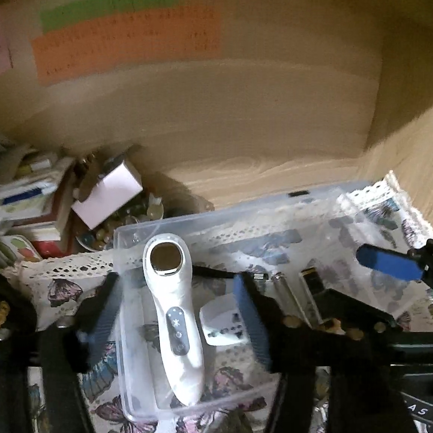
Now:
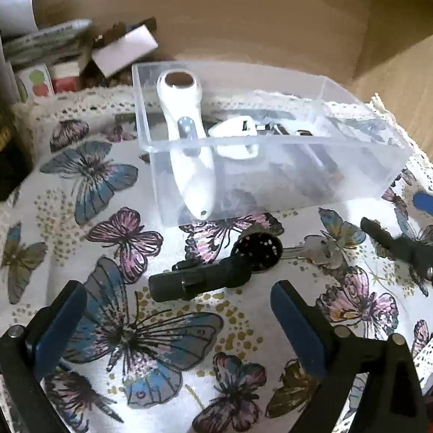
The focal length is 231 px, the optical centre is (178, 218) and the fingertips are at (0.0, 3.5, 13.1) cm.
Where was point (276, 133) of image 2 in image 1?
[276, 285]
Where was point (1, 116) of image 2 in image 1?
out of view
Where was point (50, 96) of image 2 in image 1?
[36, 259]
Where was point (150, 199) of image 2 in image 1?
[146, 384]
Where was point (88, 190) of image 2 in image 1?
[91, 369]
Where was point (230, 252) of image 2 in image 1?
[214, 430]
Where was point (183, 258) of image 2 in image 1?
out of view
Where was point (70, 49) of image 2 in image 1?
[43, 216]
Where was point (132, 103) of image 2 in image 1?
[121, 264]
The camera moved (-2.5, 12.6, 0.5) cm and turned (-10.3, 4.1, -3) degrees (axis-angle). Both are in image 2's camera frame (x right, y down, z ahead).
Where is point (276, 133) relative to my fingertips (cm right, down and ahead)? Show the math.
Same point in image 1: (276, 285)
Lens distortion: too large to triangulate
Depth by eye: about 22.9 cm
Right of the camera: about 11.0 cm
Down from the camera: about -9.5 cm
Offset = (right, down, depth) - fingertips = (11.0, -9.5, 22.9) - (0.0, 3.5, 13.1) = (11.0, -13.0, 9.8) cm
Would the fingertips close on that exact spot? no
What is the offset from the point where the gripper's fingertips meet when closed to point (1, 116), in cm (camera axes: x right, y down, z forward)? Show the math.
Same point in image 1: out of view, so can't triangulate
Depth by eye: about 14.6 cm
Right of the camera: about -15.9 cm
Down from the camera: about -9.2 cm
Offset = (right, down, depth) - fingertips = (-15.9, -9.2, 14.6) - (0.0, 3.5, 13.1) = (-15.9, -12.7, 1.5) cm
Would the fingertips close on that exact spot? no
